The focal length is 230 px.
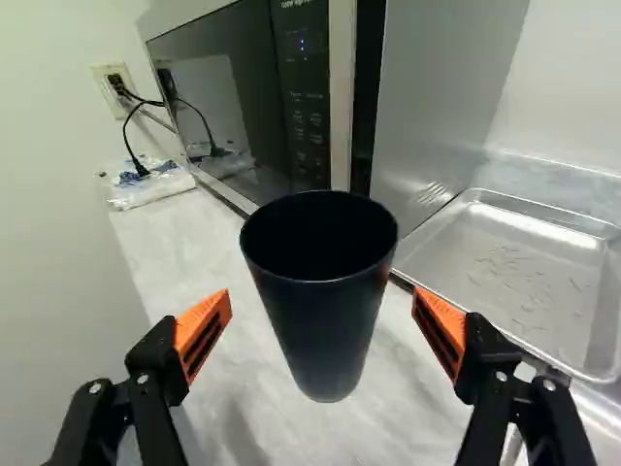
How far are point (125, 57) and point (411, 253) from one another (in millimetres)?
739

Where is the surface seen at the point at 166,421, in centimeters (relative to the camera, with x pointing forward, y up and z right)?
(8.8, -6.9, -5.9)

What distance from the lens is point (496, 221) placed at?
0.415 m

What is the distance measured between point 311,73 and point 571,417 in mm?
240

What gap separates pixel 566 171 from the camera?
0.380 m

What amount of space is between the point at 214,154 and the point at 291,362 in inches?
14.66

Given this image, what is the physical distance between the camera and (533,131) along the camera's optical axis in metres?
0.404

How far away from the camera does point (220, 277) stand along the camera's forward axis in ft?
1.107

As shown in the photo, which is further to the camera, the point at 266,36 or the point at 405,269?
the point at 405,269

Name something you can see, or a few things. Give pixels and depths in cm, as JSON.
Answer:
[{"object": "tray", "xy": [524, 278], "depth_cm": 30.5}, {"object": "pale countertop", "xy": [179, 249], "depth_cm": 39.6}]

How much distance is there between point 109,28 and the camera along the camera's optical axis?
0.468 meters

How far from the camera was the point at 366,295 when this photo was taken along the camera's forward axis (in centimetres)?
11.4

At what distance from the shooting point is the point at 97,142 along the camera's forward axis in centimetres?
53.9

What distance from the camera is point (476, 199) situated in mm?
462

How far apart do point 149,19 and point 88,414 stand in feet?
1.689

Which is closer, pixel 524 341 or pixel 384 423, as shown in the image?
pixel 384 423

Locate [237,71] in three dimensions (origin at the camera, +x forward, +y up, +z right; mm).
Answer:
(242, 181, -86)
